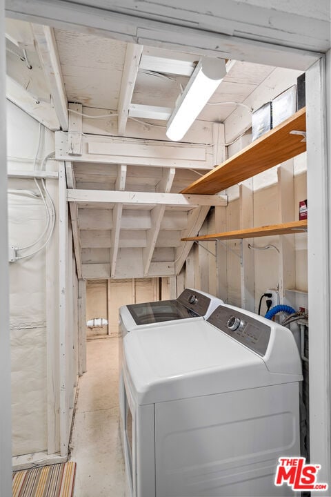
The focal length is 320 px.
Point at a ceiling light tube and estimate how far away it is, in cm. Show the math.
Position in the image: (195, 96)
Edges: (169, 139), (218, 59)
Span in pixels = √((218 - 169)² + (139 - 59)²) = 94 px
Physical span ≈ 48.2 cm
Depth = focal length × physical span / span in pixels = 320 × 48.2 / 94 = 164.1 cm
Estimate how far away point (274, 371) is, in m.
1.407
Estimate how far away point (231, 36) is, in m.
0.892
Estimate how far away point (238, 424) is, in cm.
135.3
